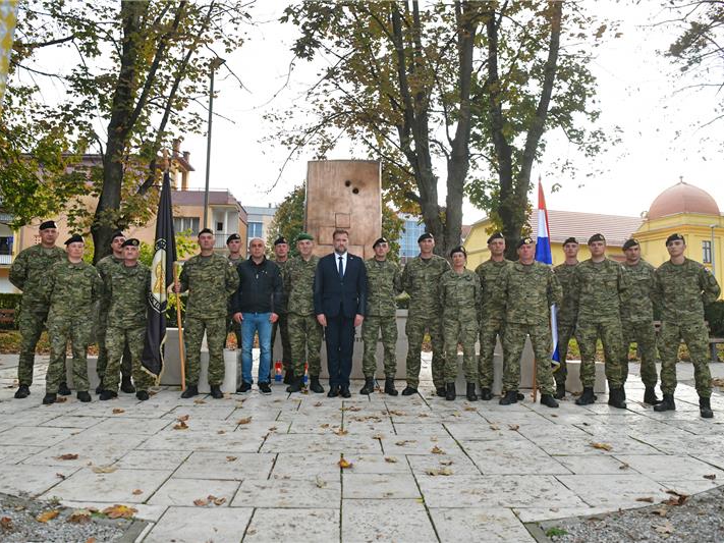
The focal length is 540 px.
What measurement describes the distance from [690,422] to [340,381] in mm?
3903

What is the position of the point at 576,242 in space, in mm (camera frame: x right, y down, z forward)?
(2840, -377, 7210)

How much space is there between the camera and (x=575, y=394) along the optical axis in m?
7.39

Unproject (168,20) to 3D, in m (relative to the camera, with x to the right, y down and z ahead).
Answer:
(-4.22, -5.47, 11.81)

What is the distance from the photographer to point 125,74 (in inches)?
435

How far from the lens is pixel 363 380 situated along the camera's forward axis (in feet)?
27.4

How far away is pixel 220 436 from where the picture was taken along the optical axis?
473 centimetres

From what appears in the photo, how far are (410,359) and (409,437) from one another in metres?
2.35

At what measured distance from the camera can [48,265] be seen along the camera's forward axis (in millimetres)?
6543

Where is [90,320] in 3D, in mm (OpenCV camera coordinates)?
(-3265, 587, 6486)

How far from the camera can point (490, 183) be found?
1413 centimetres

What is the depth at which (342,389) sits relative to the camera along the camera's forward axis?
684 cm

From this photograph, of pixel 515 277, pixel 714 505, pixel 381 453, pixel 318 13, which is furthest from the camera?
pixel 318 13

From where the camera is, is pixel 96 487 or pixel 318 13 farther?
pixel 318 13

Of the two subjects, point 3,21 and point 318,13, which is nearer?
point 3,21

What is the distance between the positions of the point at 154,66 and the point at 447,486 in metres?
10.8

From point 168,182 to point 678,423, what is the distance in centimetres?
680

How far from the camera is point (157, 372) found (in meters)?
6.70

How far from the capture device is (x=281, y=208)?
3607 cm

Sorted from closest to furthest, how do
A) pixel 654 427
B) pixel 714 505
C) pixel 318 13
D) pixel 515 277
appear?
1. pixel 714 505
2. pixel 654 427
3. pixel 515 277
4. pixel 318 13

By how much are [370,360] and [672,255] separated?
385 centimetres

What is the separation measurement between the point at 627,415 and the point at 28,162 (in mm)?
12624

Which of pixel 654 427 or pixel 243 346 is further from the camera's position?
pixel 243 346
